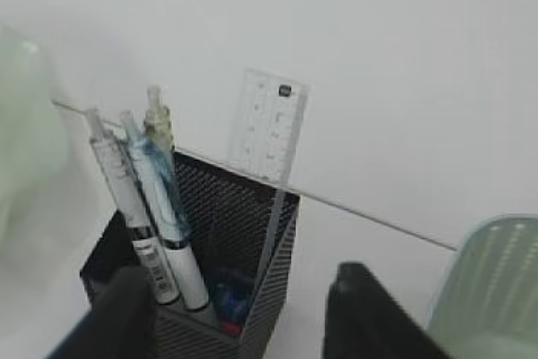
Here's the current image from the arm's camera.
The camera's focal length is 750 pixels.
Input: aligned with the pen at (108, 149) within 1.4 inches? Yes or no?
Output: No.
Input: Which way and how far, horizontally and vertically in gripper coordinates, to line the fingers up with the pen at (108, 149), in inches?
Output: 2.0 inches to the left, 2.4 inches down.
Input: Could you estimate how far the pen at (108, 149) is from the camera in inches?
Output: 12.0 inches.
